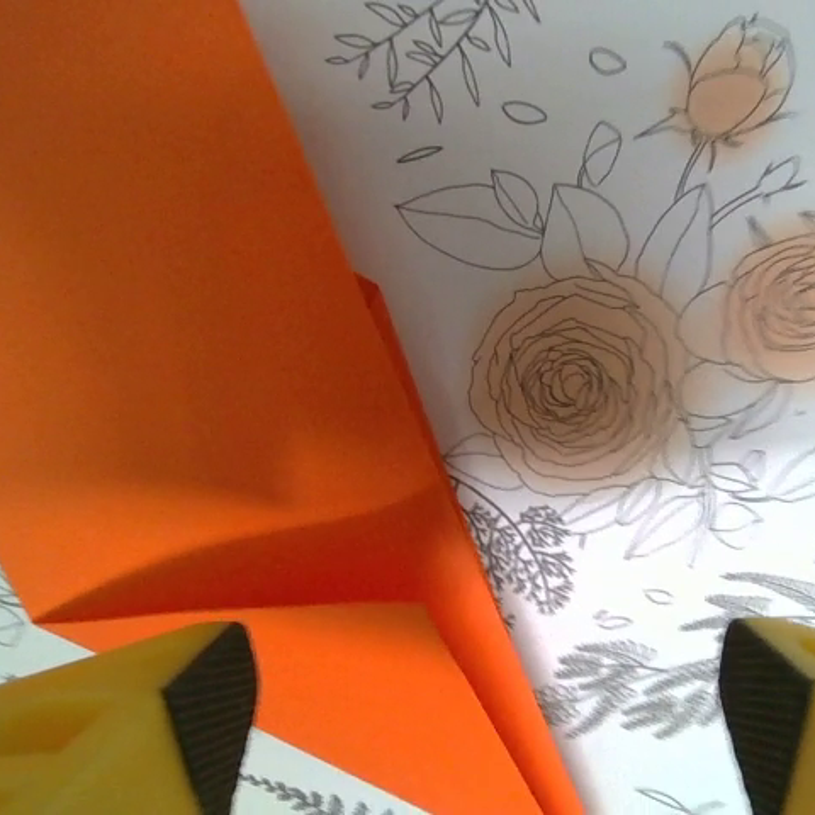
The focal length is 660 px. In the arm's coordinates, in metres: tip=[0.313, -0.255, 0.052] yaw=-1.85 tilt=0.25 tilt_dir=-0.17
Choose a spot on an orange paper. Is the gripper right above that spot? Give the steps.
Orange paper: pixel (174, 423)
Going straight down, the gripper lands at: (489, 544)
Error right in the image ≈ -0.059 m
Error up in the image ≈ 0.026 m
Image right, in the arm's axes = (cos(yaw), sin(yaw)) = (cos(-1.85), sin(-1.85)) = (-0.276, -0.961)
Image up, in the arm's axes = (-sin(yaw), cos(yaw)) = (0.961, -0.276)
Move = error right * image right + error up * image up = -0.059 * (-0.276, -0.961) + 0.026 * (0.961, -0.276) = (0.041, 0.050) m
New position = tip + move = (0.313, -0.255) + (0.041, 0.050) = (0.354, -0.205) m
Distance to move = sqrt(0.041^2 + 0.050^2) = 0.065 m
Lined up (within 0.02 m)? 0.065 >= 0.02, so no
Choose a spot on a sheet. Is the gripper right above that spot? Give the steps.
Sheet: pixel (688, 255)
Going straight down, the gripper lands at: (489, 544)
Error right in the image ≈ 0.036 m
Error up in the image ≈ 0.055 m
Image right, in the arm's axes = (cos(yaw), sin(yaw)) = (cos(-1.85), sin(-1.85)) = (-0.276, -0.961)
Image up, in the arm's axes = (-sin(yaw), cos(yaw)) = (0.961, -0.276)
Move = error right * image right + error up * image up = 0.036 * (-0.276, -0.961) + 0.055 * (0.961, -0.276) = (0.043, -0.050) m
New position = tip + move = (0.313, -0.255) + (0.043, -0.050) = (0.356, -0.305) m
Distance to move = sqrt(0.043^2 + (-0.050)^2) = 0.066 m
Lined up (within 0.02 m)? 0.066 >= 0.02, so no
